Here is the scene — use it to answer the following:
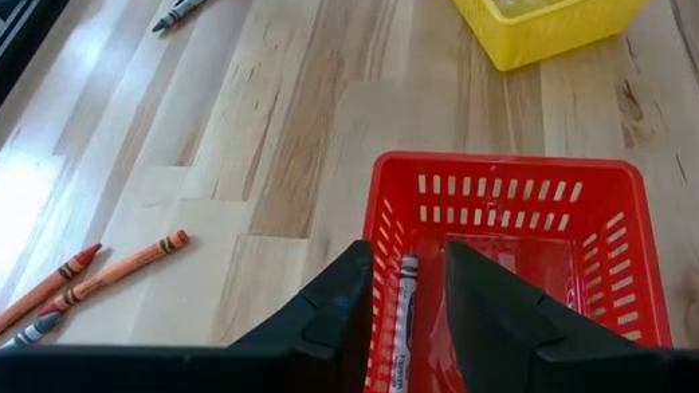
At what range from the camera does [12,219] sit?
0.988ft

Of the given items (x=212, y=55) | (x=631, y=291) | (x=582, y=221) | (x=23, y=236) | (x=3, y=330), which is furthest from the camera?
(x=212, y=55)

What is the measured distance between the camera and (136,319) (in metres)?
0.251

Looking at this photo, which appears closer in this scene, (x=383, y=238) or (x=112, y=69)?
(x=383, y=238)

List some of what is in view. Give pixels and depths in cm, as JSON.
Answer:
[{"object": "red crayon", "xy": [71, 268], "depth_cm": 26.7}]

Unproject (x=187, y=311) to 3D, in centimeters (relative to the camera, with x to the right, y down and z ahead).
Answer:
(-9.0, 6.4, 24.7)

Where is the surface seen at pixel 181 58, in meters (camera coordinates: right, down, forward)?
(-0.131, -0.109, 0.345)

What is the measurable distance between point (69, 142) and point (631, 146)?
376 millimetres

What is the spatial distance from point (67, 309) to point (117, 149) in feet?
0.365

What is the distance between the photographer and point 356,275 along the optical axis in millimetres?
83

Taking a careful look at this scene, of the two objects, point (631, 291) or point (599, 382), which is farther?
point (631, 291)

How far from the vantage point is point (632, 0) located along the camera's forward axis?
0.780ft

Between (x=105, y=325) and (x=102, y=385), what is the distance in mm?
254

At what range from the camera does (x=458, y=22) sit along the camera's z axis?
309 mm

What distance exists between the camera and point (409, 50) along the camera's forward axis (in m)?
0.306

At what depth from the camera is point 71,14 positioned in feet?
1.311

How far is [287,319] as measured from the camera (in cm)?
6.6
